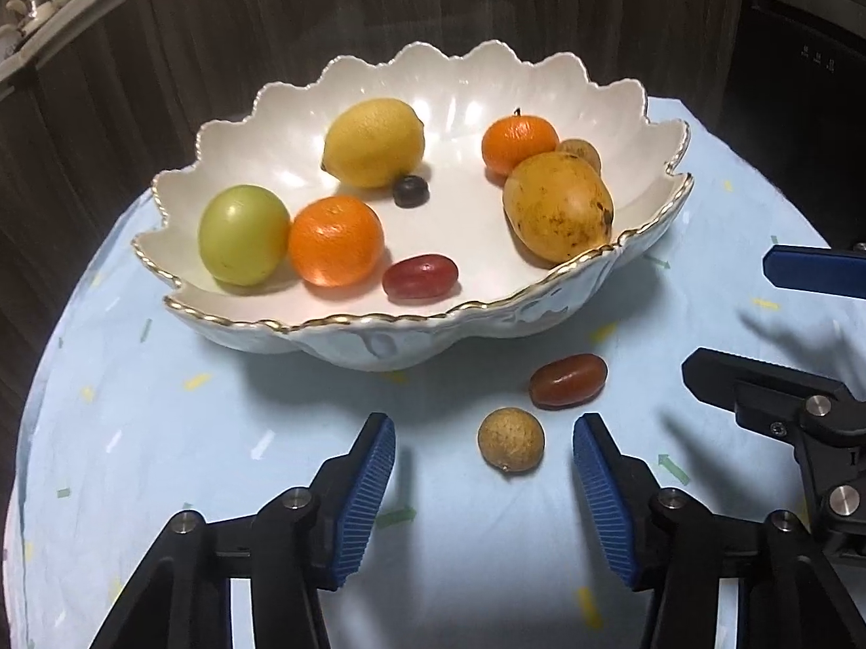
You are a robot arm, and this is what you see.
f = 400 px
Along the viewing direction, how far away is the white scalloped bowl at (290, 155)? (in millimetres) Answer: 241
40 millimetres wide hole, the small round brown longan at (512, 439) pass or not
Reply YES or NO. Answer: YES
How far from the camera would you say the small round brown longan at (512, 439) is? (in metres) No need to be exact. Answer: 0.13
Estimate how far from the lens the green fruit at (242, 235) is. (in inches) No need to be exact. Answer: 6
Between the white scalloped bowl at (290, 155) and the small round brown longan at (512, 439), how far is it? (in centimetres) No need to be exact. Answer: 24
